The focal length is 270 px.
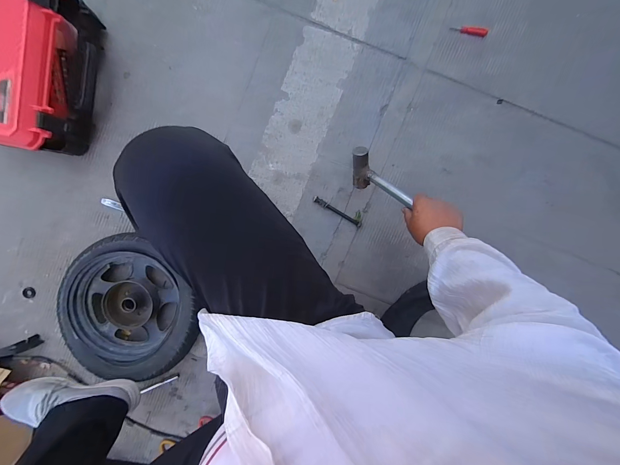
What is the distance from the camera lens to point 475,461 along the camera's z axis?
0.135 metres

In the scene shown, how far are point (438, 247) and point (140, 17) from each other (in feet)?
2.921

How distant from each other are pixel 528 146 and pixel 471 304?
21.88 inches

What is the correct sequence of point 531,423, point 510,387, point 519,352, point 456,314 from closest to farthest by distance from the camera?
1. point 531,423
2. point 510,387
3. point 519,352
4. point 456,314

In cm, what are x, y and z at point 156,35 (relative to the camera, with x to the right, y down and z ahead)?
(-39.0, -50.1, 69.1)

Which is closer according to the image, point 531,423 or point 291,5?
point 531,423

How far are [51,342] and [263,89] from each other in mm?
872

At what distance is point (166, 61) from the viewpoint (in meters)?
0.692

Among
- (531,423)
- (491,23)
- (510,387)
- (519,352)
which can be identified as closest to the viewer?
(531,423)

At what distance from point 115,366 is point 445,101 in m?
1.072

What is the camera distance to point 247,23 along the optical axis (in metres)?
0.694

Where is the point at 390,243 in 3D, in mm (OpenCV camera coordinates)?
(216, 31, 728)

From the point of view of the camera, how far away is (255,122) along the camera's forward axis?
703 mm

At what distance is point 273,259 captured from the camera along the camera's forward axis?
0.993ft

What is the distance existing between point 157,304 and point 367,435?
0.693 meters

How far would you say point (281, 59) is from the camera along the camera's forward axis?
69.6 centimetres

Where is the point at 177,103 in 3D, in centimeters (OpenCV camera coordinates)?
(-33.8, -32.8, 69.1)

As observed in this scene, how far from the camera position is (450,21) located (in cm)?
69.6

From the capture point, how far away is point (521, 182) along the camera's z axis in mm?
715

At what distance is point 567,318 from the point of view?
10.86 inches

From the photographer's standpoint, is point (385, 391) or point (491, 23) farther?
point (491, 23)

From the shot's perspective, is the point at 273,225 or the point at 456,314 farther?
the point at 456,314

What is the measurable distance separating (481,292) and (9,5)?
972mm
